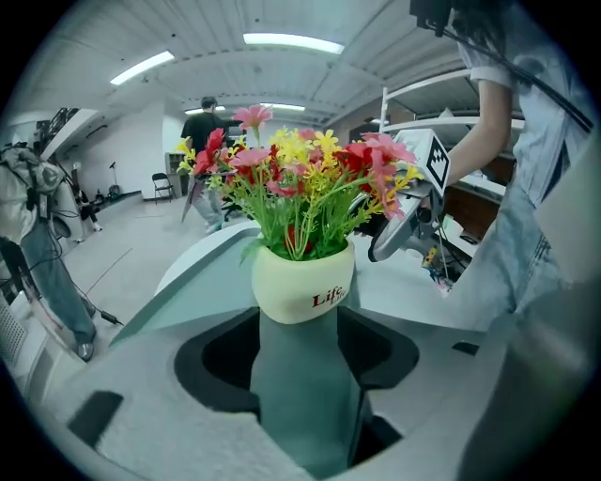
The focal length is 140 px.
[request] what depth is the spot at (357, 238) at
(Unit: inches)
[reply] Its depth is about 14.1 inches.
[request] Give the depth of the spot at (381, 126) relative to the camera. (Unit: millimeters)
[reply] Its depth is about 1288 millimeters.
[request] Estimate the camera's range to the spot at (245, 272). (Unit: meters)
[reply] That's 0.219 meters.
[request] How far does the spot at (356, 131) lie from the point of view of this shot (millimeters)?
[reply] Somewhere near 2161 millimeters.
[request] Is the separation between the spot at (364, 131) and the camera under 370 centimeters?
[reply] yes
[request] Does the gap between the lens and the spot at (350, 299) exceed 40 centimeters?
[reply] no
